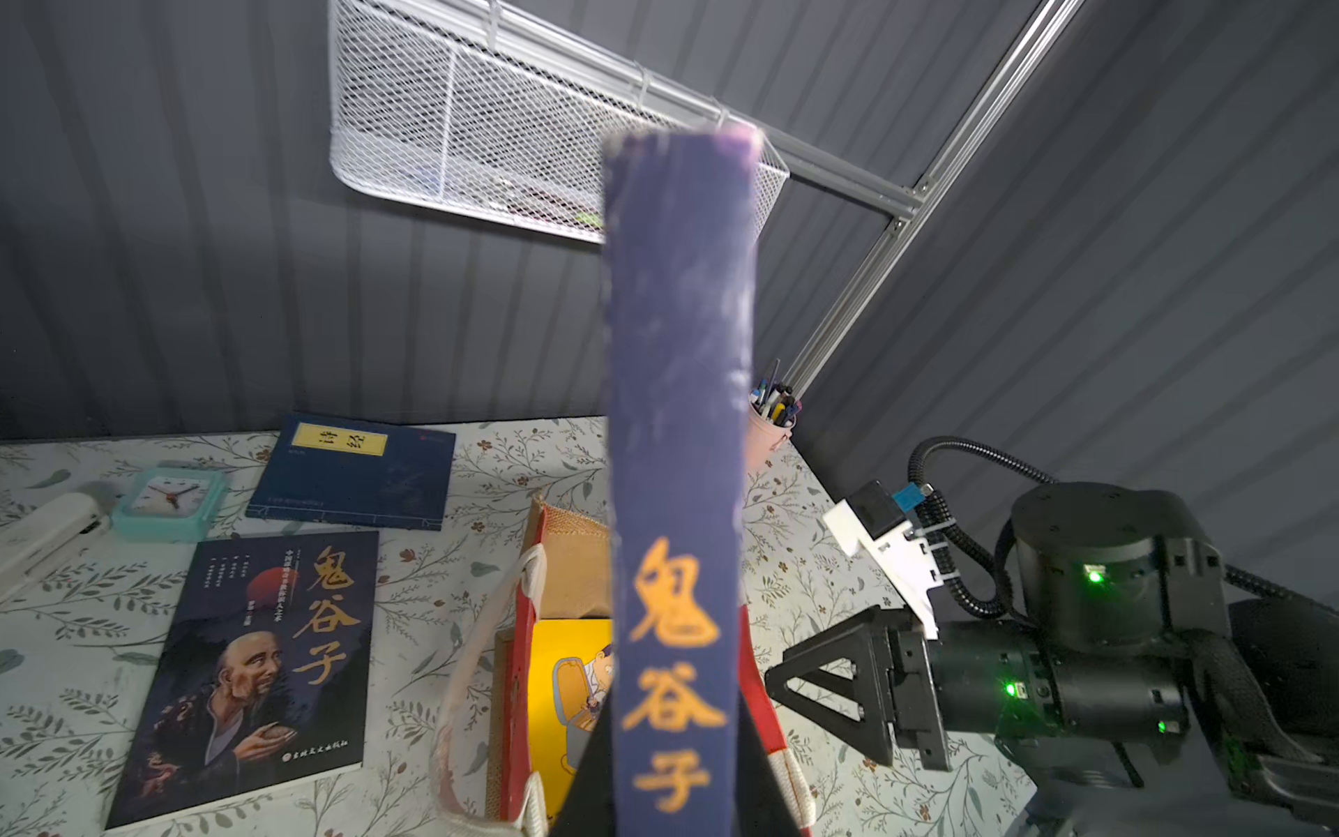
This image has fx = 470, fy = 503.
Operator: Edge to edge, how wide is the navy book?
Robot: Around 13.0cm.
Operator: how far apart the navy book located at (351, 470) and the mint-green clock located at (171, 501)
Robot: Around 14.7cm.
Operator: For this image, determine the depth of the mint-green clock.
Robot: Around 44.0cm.
